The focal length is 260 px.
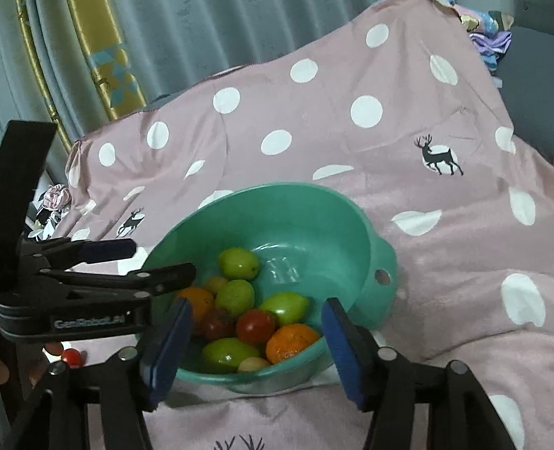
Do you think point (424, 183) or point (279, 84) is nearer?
point (424, 183)

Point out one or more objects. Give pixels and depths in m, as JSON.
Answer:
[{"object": "small red fruit", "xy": [71, 357], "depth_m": 0.209}, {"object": "green bowl", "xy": [321, 231], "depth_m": 0.261}, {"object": "pale fruit", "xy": [252, 363], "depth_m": 0.160}]

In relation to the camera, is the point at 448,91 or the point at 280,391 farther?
the point at 448,91

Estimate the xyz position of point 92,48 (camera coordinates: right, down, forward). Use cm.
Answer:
(-75.7, -76.4, 69.2)

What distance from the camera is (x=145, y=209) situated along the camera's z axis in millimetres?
503

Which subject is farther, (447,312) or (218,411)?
(447,312)

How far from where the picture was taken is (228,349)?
18.0cm

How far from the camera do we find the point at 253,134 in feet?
1.841

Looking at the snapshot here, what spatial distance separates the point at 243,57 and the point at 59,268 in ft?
3.282

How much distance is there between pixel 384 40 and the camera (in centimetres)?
41.5

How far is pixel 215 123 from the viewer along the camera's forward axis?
581 millimetres

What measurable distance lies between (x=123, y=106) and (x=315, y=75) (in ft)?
2.815

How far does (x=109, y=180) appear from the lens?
0.645m

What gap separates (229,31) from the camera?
0.784m

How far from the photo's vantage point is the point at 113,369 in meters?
0.060

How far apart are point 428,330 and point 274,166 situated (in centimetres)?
38.4

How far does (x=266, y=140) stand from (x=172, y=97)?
0.321 m

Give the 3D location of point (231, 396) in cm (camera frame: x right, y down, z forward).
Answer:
(-3.4, 13.4, 17.0)
